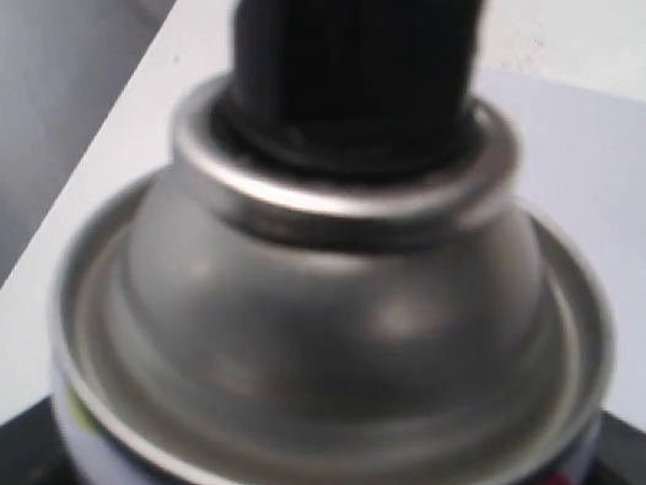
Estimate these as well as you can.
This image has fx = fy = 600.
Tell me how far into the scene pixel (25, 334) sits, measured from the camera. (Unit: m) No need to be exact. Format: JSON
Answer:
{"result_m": 0.43}
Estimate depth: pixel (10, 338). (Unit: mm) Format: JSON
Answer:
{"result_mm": 433}
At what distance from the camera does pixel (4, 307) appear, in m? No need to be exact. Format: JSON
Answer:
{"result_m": 0.45}
